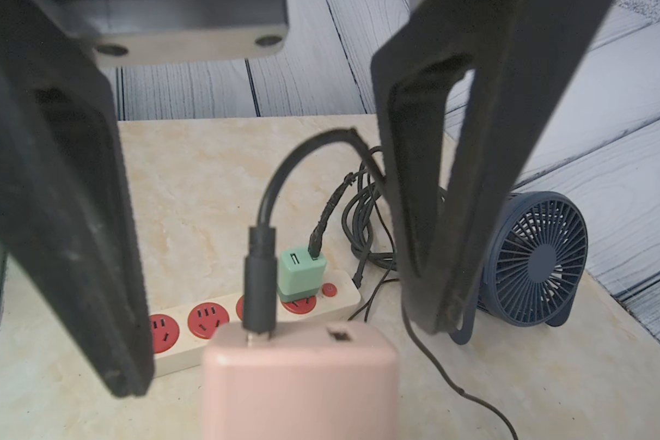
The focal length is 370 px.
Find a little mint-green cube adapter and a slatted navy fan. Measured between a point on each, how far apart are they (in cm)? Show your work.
Little mint-green cube adapter: pixel (300, 273), depth ≈ 33.2 cm
Slatted navy fan: pixel (538, 254), depth ≈ 34.9 cm
Gap in the image plane ≈ 22.7 cm
Depth gap = 34.9 − 33.2 = 1.7 cm
Distance = √(gap in the image plane² + depth gap²) = √(22.7² + 1.7²) = 22.8 cm
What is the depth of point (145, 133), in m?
0.535
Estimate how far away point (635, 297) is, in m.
0.470
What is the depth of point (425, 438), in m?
0.322
